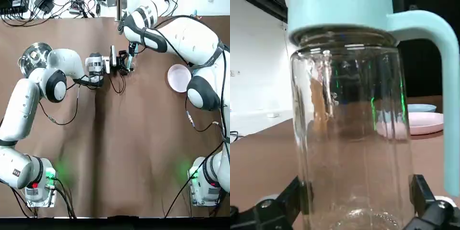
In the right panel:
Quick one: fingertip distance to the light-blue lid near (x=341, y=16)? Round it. 12cm.
